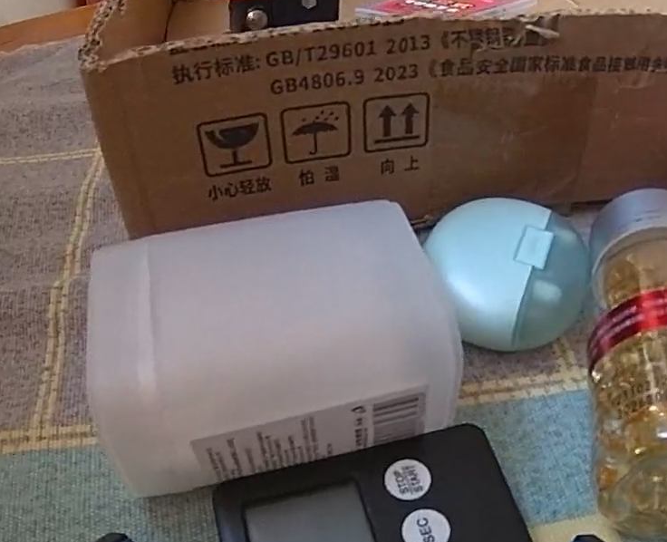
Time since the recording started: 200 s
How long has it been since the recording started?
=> It has been 200 seconds since the recording started.
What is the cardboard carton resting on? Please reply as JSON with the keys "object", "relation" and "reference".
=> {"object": "cardboard carton", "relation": "on", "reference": "patterned cloth"}
Depth of the surface at 268,193 from the viewer in centimeters? Reply in plain English.
=> I'd estimate 20.9cm.
How far away from the viewer does the pale blue round case near 505,285 sit in centimeters? Reply in plain English.
=> Close to 18.2cm.
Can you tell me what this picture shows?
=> Several household items, including a translucent white container, a round light blue case, a black timer and a jar with a red band, sit on a patterned cloth in front of a cardboard box.
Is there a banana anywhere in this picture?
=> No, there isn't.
The white plastic box near 261,339 — depth in centimeters? Reply in plain English.
=> The camera is 14.4cm from the white plastic box near 261,339.
